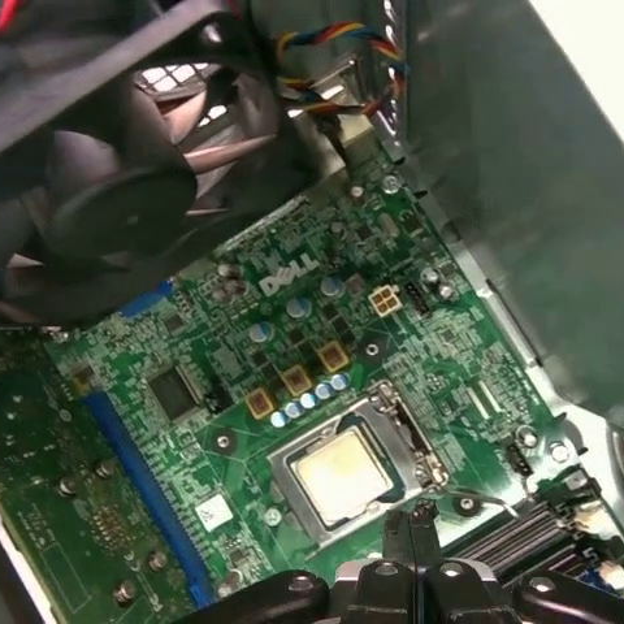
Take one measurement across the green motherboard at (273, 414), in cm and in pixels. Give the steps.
Real size ~ 18.0 cm
Endpoints: (26, 552), (481, 299)
Apparent size = sqrt((481 - 26)**2 + (552 - 299)**2) = 521 px
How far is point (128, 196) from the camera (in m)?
0.12
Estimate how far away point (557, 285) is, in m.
0.14
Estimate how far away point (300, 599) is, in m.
0.09
